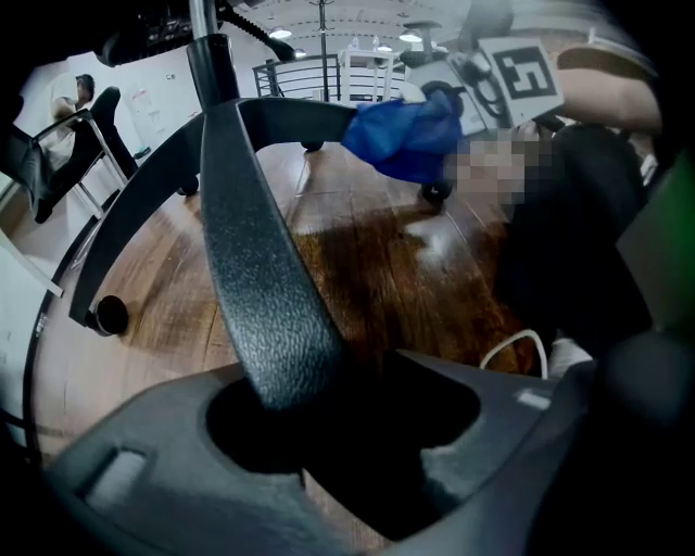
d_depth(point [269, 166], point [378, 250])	158 millimetres
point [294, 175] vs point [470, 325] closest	point [470, 325]
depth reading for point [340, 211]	241 millimetres
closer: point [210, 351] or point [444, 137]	point [444, 137]
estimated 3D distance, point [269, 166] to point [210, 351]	431 millimetres
